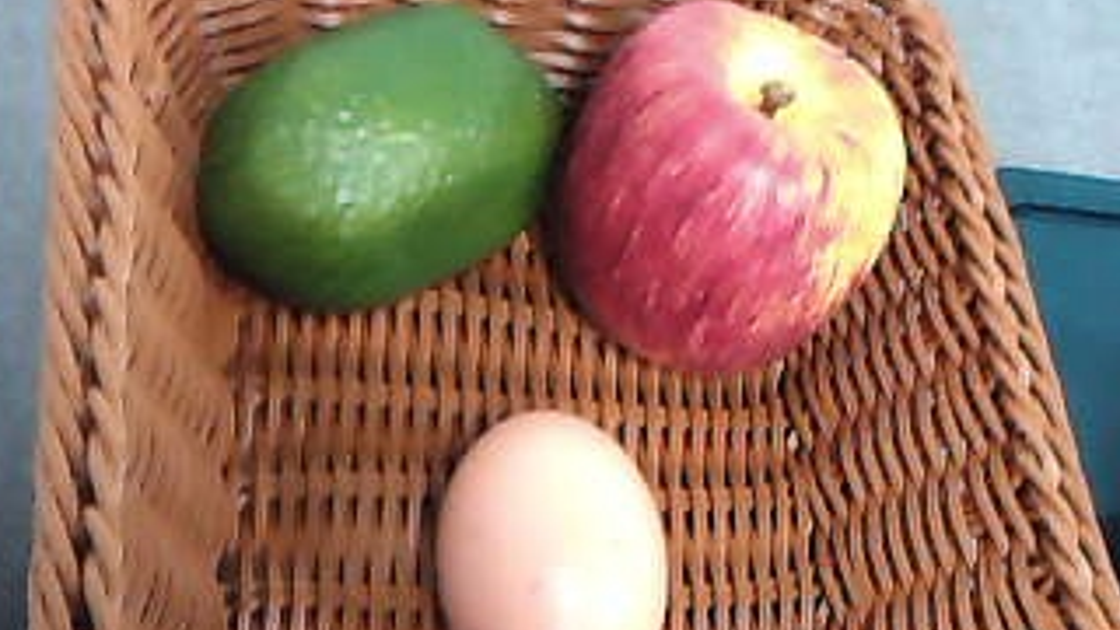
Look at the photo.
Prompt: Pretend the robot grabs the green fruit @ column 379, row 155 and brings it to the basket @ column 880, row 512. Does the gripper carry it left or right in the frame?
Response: right

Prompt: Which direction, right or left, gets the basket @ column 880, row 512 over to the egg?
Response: left

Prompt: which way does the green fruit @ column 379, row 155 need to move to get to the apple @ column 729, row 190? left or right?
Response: right

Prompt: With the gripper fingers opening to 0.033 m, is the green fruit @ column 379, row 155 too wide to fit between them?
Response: Yes

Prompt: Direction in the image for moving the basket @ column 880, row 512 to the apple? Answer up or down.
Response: up

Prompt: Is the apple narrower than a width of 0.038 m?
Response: No

